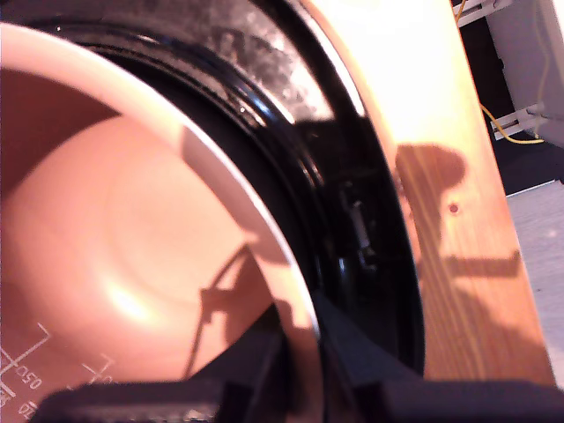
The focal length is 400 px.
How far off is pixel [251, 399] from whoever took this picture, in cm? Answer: Approximately 7.4 cm.
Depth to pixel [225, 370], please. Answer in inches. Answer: Approximately 3.3 in.
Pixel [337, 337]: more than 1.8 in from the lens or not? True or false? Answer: true
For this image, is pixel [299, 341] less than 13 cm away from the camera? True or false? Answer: true
